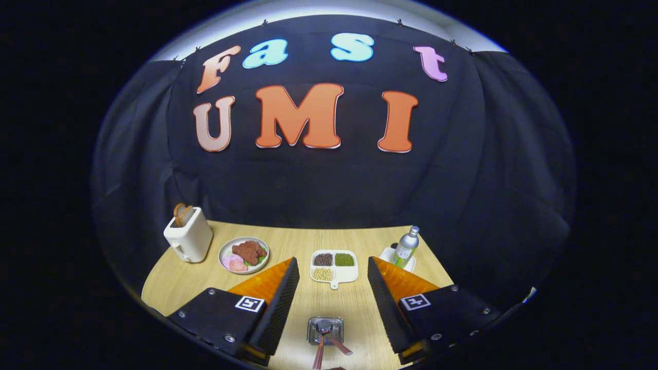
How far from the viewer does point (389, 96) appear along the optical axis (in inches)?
19.43

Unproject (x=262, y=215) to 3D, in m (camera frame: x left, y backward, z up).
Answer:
(0.353, -0.787, -0.137)

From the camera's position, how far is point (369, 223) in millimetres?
763

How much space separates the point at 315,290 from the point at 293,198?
44.5cm

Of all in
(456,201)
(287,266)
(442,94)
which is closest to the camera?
(287,266)

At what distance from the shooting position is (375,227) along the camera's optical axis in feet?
2.541

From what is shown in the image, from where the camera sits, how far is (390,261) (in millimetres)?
501

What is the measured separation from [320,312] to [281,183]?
57.0 centimetres

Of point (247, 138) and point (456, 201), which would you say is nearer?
point (247, 138)

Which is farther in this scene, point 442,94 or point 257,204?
point 257,204

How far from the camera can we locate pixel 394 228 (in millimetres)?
721

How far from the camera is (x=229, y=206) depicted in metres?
0.789

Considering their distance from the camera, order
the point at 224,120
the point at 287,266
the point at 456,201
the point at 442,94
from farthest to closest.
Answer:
the point at 456,201
the point at 224,120
the point at 442,94
the point at 287,266

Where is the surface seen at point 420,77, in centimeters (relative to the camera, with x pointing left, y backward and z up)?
(-34.2, -43.9, 51.4)

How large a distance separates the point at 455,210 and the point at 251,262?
3.199 ft

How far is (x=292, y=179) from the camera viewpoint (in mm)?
675

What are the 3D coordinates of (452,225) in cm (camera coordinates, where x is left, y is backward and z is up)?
(-68.0, -76.9, -22.0)

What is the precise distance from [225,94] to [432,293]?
33.60 inches

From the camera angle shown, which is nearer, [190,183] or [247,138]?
[247,138]

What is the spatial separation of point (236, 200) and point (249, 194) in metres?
0.104

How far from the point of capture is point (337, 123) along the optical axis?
0.552m

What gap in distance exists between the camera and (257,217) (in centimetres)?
79.8

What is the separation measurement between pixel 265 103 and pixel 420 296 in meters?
0.700
